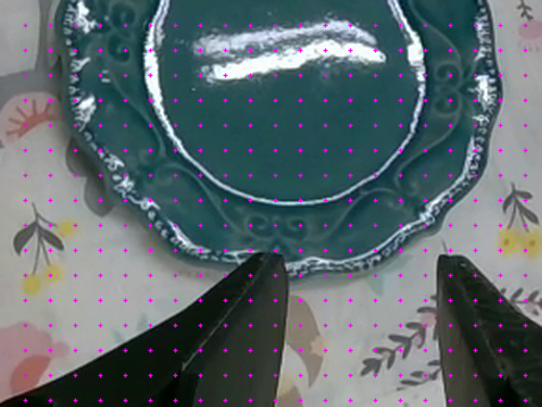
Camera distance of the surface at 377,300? 14.0 inches.
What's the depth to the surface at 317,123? 13.8 inches.
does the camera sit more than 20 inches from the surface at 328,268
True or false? False.
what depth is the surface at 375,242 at 13.5 inches.
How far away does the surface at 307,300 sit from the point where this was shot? 13.8 inches.
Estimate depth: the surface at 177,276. 13.4 inches.
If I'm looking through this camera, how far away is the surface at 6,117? 13.0 inches.
